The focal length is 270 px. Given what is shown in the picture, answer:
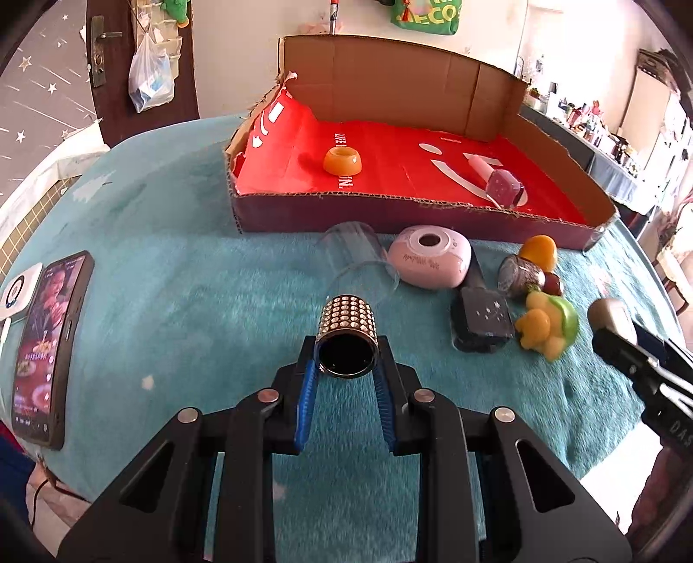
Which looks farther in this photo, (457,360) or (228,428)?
(457,360)

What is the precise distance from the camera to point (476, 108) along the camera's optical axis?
1.060 feet

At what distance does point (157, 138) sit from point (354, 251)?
445 mm

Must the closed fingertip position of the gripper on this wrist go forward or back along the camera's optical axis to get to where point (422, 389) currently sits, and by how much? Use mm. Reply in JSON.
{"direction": "back", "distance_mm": 51}

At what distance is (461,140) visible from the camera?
0.354 meters

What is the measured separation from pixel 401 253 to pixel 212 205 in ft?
0.535

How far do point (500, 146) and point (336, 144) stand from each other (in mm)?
276

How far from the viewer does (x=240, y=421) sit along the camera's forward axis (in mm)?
64

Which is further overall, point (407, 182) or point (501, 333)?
point (407, 182)

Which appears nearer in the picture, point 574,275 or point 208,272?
point 208,272

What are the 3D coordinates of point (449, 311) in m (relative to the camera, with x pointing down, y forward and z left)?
(0.021, 0.155, -0.065)

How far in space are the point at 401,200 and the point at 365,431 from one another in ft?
0.421

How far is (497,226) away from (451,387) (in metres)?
0.127

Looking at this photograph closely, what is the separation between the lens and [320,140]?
291mm

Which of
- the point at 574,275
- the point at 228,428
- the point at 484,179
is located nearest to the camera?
the point at 228,428

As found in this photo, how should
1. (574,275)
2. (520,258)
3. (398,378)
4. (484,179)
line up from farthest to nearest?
(484,179) → (574,275) → (520,258) → (398,378)

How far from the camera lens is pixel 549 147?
0.246m

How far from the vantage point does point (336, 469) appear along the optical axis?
0.314 feet

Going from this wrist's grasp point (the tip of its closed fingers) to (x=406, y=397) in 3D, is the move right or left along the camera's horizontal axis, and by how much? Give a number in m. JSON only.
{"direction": "right", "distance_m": 0.020}

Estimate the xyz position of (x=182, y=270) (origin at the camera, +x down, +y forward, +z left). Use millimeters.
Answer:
(-5, 159, 110)

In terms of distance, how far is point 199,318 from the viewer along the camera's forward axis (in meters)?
0.138

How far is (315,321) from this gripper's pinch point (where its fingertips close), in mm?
24

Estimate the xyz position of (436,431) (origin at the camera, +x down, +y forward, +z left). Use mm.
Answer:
(42, 60, -25)

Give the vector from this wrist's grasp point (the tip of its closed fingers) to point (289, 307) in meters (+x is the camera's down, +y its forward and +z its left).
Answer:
(-0.017, 0.019, 0.031)

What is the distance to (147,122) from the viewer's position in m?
0.680

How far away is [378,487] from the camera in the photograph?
0.298 feet

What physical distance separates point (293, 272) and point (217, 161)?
0.195m
